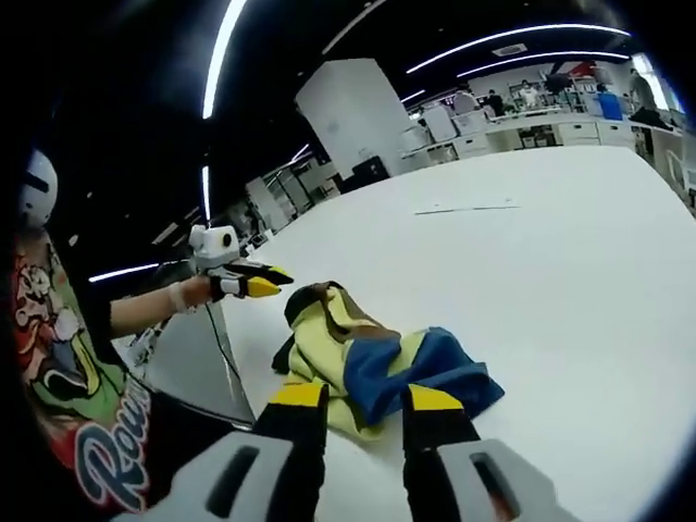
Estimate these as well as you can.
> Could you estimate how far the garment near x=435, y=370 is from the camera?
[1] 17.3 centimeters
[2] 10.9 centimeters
1
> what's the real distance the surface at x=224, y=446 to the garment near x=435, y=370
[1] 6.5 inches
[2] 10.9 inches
1
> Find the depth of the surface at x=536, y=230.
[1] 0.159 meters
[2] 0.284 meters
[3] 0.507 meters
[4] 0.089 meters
2
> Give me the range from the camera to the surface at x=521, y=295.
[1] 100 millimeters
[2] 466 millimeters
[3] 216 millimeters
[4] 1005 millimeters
3
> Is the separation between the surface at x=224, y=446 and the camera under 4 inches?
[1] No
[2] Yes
2
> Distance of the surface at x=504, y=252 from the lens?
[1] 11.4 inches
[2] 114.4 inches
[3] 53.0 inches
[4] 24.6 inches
1
